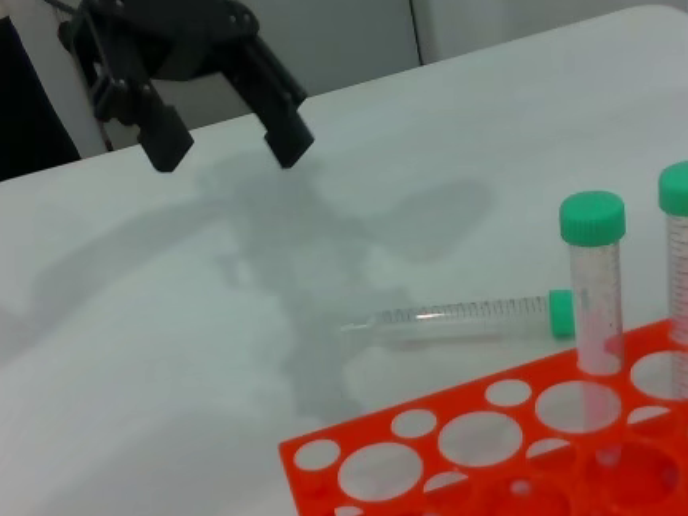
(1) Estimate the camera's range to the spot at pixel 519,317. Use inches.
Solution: 18.5 inches.
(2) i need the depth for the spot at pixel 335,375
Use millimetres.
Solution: 457 millimetres.
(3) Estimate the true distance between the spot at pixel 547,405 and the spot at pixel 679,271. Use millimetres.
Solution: 61 millimetres.
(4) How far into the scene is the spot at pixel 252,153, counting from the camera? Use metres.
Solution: 0.694 metres.
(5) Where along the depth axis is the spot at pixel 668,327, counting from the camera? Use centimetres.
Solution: 33.4 centimetres.
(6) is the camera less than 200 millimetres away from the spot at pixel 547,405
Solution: No.
